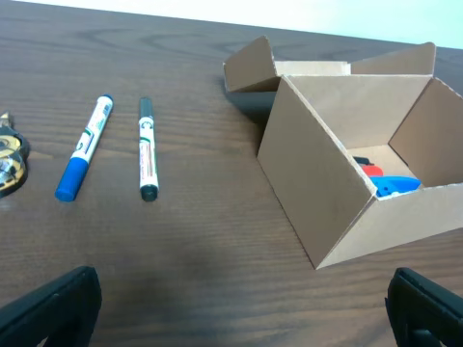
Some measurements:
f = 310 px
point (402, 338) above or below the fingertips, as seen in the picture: Below.
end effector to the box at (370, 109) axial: 26.2 centimetres.
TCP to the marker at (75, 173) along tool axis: 16.5 centimetres.
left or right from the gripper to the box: Right.
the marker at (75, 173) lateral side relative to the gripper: Left.
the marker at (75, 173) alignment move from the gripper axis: Left by 13.9 centimetres, down by 4.2 centimetres.
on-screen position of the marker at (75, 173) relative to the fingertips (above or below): Above.
